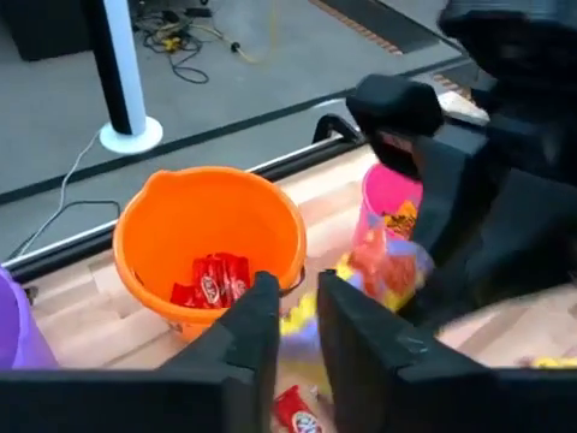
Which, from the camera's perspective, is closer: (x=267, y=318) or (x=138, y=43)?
(x=267, y=318)

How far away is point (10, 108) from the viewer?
1916mm

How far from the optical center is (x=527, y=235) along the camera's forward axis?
0.137 m

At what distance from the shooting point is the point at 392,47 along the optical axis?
2844 millimetres

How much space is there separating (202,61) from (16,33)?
3.463 feet

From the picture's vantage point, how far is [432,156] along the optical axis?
0.543ft

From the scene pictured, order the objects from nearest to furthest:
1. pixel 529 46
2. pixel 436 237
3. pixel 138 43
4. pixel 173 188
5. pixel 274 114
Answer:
pixel 529 46
pixel 436 237
pixel 173 188
pixel 274 114
pixel 138 43

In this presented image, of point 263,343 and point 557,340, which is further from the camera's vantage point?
point 557,340

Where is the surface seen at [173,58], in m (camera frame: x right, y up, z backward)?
(-0.727, 0.998, -2.418)

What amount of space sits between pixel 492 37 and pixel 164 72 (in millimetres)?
2440

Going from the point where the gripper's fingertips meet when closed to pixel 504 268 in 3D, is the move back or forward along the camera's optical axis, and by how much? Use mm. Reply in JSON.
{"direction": "forward", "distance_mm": 35}

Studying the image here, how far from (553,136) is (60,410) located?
167 millimetres

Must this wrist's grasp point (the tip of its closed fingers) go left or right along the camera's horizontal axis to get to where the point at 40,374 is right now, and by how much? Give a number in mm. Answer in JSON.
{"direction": "left", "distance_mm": 26}

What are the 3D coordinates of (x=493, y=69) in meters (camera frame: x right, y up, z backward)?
(0.080, 0.057, -0.157)

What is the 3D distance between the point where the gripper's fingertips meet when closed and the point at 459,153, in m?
0.090

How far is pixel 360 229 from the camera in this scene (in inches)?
17.98

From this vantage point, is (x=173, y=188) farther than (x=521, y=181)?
Yes

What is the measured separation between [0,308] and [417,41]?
10.495 feet

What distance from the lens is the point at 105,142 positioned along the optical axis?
70.89 inches

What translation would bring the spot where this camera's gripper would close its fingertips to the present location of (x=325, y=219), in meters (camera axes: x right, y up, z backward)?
(0.047, 0.016, -0.437)

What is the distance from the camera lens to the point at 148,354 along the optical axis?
1.289ft

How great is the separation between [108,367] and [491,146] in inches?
15.23

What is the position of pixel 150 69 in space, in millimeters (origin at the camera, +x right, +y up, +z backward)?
(-834, 891, -2307)

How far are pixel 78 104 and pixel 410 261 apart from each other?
2.273 m

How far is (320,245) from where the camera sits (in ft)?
1.689

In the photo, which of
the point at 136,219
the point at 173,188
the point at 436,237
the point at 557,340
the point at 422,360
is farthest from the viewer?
the point at 557,340

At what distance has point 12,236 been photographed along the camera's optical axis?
142.8cm
